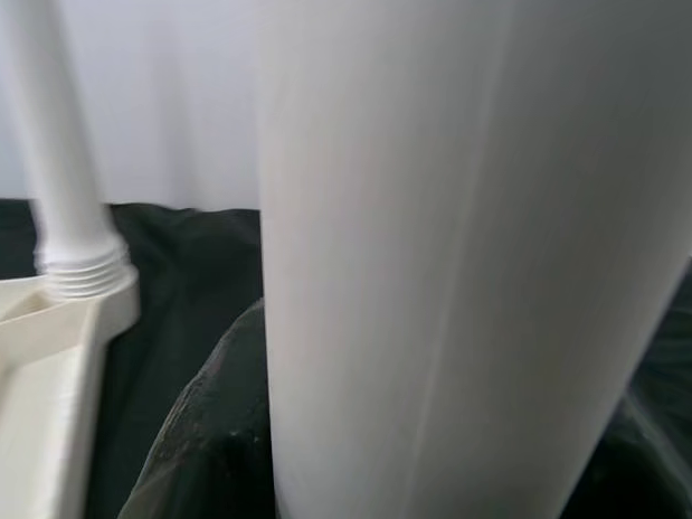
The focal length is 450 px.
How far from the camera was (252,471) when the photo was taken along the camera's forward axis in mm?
58

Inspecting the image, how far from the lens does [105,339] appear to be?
0.367 meters

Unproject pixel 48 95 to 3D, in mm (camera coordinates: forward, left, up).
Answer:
(306, 205, 113)

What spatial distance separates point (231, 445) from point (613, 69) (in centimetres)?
5.8

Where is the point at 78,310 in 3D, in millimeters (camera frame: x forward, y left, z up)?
(356, 213, -41)

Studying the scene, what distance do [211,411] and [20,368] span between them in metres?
0.355

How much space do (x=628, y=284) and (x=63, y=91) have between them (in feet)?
1.203

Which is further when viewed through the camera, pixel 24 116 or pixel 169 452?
pixel 24 116

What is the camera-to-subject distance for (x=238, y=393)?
6.0 centimetres

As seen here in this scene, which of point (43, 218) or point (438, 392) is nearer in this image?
point (438, 392)

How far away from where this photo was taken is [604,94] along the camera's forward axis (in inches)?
1.63

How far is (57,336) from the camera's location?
0.348 metres

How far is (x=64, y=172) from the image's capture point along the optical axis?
1.088ft

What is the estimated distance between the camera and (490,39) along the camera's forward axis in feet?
0.133

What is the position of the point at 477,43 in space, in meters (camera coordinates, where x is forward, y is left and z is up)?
(0.041, -0.012, 0.020)

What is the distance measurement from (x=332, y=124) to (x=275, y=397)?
3.5 centimetres

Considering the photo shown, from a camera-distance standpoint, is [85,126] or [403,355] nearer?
[403,355]

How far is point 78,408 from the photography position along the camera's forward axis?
0.956ft

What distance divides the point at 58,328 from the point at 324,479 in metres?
0.366

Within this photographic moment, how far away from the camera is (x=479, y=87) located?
0.042m

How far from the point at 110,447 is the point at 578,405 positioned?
0.999 ft
